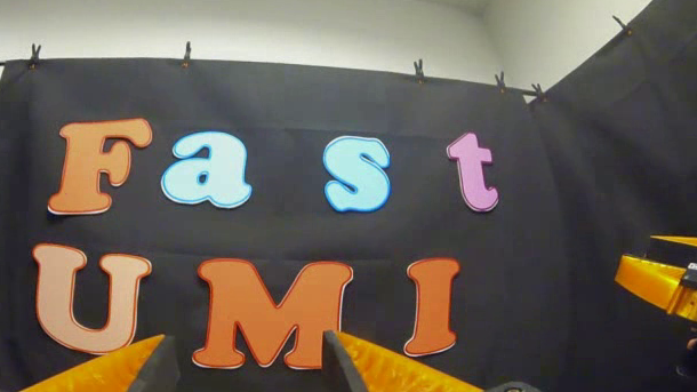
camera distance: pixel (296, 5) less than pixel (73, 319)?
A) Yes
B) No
B)

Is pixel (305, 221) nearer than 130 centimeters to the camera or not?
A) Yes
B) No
A)

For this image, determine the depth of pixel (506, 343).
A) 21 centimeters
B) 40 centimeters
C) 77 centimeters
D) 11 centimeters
C)

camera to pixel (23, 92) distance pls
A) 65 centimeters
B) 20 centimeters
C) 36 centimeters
A)

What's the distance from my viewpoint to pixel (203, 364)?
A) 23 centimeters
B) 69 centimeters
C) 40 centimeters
B)

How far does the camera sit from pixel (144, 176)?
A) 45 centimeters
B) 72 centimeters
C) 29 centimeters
B)

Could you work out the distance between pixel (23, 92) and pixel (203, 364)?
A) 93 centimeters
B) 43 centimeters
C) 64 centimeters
A)

